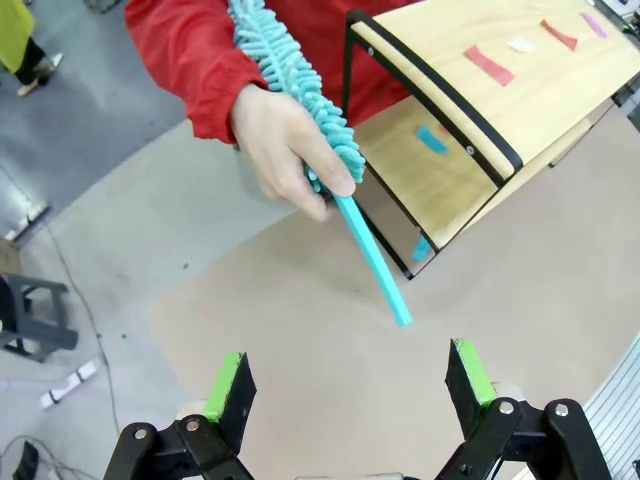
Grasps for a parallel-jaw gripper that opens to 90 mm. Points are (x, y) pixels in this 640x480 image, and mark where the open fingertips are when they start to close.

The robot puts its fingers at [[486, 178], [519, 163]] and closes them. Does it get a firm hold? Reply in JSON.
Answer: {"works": false, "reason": "off_balance"}

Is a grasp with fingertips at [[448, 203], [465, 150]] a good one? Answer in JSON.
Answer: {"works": false, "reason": "misses"}

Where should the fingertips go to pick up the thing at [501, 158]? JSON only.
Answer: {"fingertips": [[430, 125], [474, 92]]}

